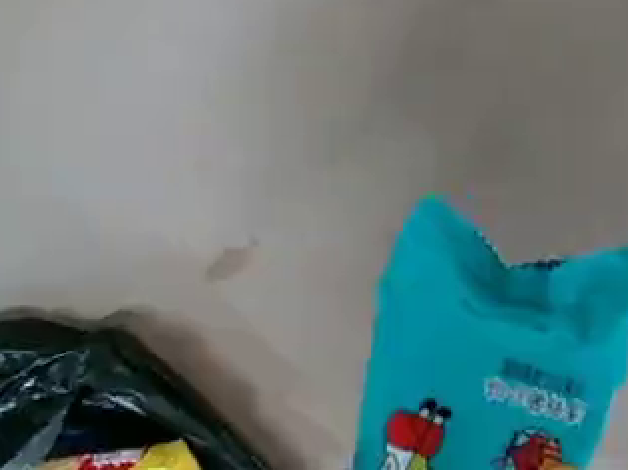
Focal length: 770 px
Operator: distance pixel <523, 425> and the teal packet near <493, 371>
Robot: 1.1 centimetres
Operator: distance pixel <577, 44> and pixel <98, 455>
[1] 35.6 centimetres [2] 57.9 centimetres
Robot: 2
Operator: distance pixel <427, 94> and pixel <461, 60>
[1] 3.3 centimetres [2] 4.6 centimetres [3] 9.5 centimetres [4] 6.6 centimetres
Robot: 1
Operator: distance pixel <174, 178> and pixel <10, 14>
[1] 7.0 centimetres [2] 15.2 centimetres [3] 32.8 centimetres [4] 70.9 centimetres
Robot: 2
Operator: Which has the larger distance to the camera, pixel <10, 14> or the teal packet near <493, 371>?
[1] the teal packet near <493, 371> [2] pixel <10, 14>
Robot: 2
